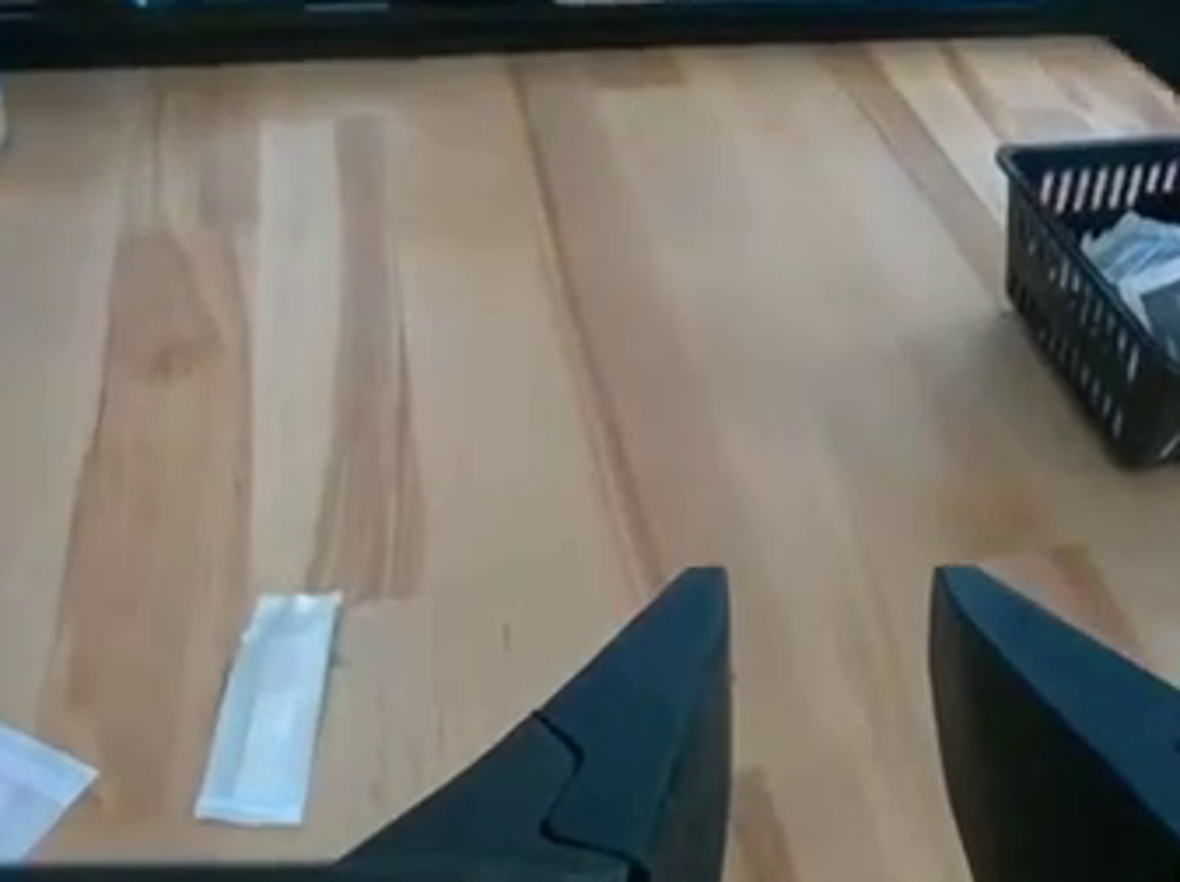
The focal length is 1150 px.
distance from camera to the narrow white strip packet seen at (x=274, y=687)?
~10.2 in
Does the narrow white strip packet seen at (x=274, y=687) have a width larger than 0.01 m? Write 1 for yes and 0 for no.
1
